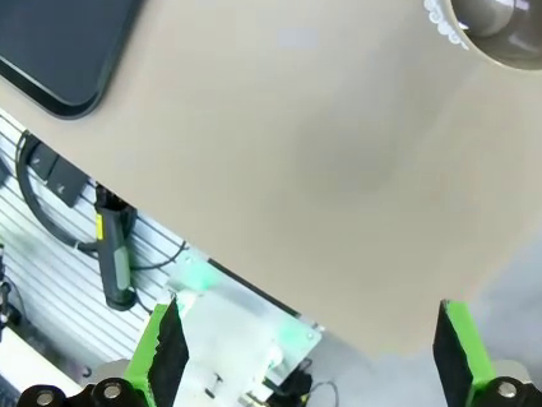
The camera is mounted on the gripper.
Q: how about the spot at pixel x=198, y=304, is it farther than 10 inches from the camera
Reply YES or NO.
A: YES.
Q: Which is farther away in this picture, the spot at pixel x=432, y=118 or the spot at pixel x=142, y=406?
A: The farther one is the spot at pixel x=432, y=118.
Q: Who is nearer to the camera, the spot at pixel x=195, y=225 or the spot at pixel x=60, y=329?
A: The spot at pixel x=195, y=225, by the look of it.
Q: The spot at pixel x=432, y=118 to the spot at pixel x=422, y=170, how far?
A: I'd say 1.9 inches.
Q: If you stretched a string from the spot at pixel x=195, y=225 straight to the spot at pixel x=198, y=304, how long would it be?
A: 8.7 inches or so.
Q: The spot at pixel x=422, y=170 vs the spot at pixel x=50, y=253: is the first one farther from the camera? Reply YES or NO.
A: NO.
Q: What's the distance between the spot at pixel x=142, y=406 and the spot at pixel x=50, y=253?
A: About 30.3 inches.
